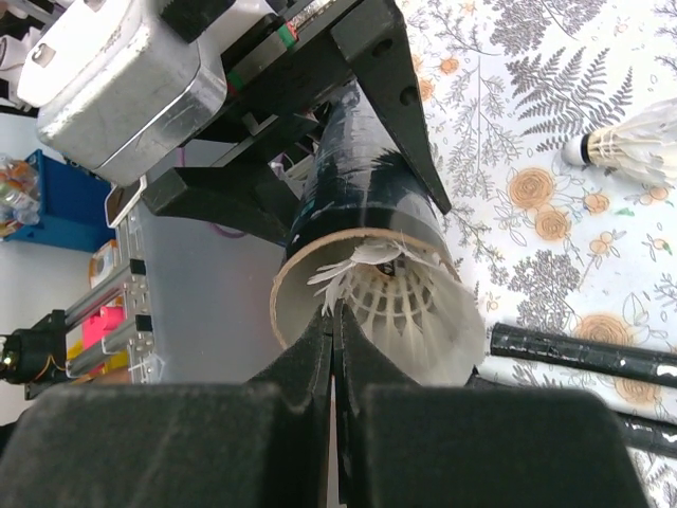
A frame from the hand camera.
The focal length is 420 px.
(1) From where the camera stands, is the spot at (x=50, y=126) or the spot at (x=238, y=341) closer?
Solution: The spot at (x=50, y=126).
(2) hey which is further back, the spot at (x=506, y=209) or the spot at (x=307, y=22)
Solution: The spot at (x=506, y=209).
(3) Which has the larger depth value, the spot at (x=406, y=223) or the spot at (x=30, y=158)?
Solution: The spot at (x=30, y=158).
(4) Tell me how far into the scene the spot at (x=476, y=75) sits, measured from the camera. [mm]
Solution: 441 millimeters.
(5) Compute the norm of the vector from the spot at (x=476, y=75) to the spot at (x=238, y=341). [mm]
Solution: 451 millimeters.
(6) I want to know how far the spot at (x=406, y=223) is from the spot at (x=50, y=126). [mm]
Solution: 100 millimeters.
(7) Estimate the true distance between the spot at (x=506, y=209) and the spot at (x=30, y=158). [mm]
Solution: 2385 millimeters.
